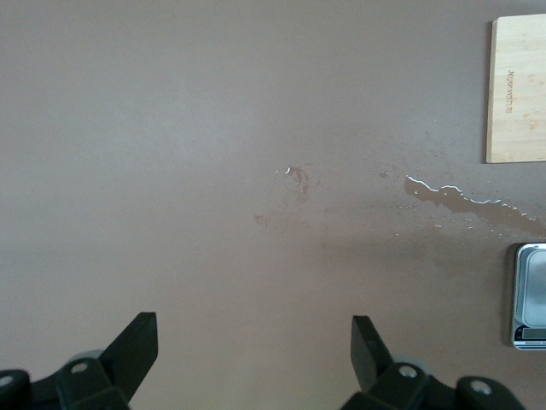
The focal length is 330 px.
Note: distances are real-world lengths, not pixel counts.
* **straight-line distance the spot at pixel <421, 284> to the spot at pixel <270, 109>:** 430mm
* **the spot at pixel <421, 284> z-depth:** 625mm
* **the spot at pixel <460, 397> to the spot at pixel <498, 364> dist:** 704mm
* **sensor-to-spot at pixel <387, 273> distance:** 625mm
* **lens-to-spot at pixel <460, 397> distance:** 99mm
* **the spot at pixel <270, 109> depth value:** 592mm
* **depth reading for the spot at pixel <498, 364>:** 639mm
